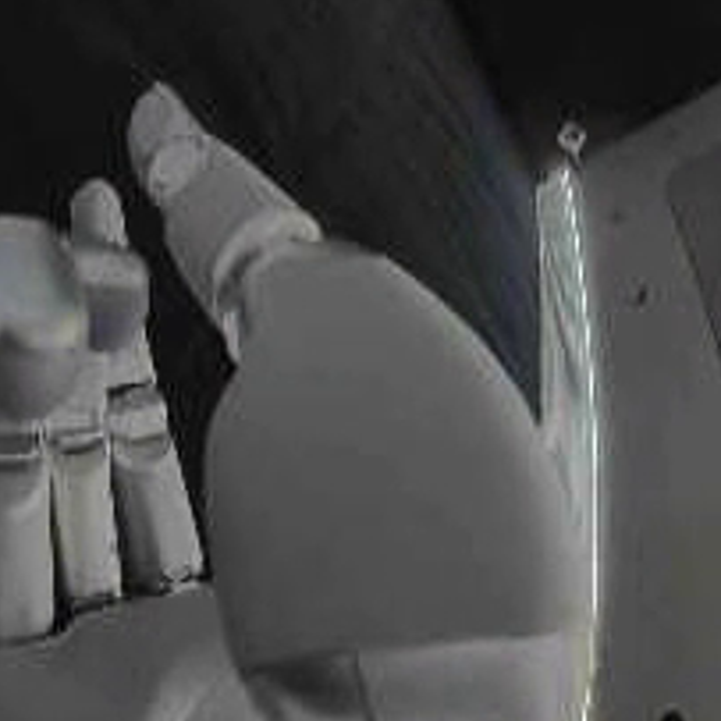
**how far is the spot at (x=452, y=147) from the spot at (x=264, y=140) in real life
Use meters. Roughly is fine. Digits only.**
1.1

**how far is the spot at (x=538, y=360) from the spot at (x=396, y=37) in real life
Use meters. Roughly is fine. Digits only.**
1.2

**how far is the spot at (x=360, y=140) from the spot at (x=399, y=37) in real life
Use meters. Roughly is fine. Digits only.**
0.7

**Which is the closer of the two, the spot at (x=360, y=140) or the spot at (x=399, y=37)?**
spot at (x=360, y=140)

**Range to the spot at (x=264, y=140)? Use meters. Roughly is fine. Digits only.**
0.9

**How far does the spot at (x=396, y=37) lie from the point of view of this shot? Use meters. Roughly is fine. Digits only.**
1.7

